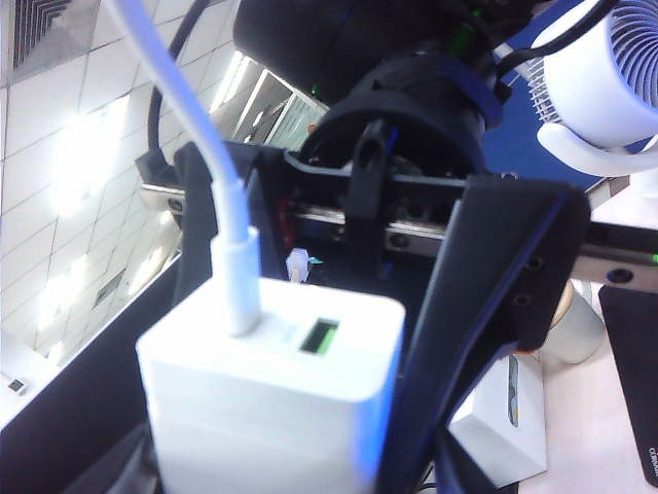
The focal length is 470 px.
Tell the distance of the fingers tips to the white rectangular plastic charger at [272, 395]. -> 1.0 inches
